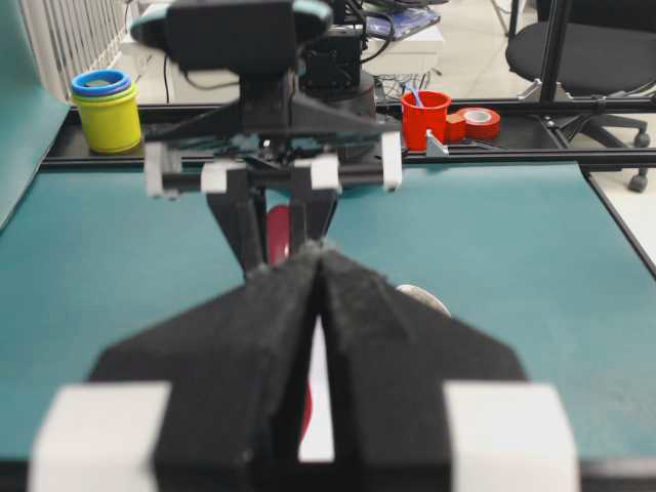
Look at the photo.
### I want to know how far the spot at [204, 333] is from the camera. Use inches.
approx. 2.8 in

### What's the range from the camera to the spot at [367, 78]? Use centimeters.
approx. 77.0 cm

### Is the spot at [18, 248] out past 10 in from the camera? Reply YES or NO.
YES

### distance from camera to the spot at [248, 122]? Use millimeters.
approx. 325 mm

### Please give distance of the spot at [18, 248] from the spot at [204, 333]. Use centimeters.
approx. 66.8 cm

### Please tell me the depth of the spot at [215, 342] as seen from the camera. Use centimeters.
approx. 6.8 cm

